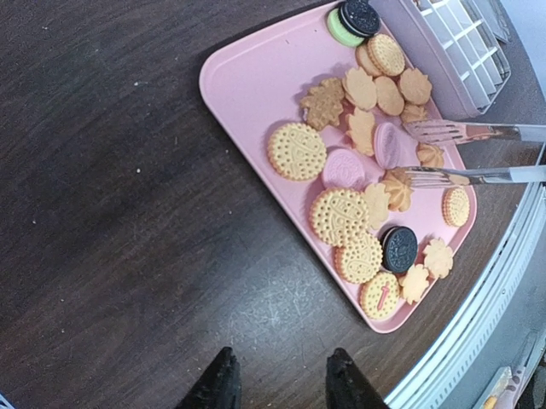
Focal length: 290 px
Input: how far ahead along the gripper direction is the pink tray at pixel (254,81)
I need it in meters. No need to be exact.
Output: 0.18 meters
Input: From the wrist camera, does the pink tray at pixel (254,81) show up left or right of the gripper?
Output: left
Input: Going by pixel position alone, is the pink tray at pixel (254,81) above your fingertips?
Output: yes
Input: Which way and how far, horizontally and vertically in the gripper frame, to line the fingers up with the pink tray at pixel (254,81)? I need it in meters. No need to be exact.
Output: left: 0.02 meters, up: 0.10 meters
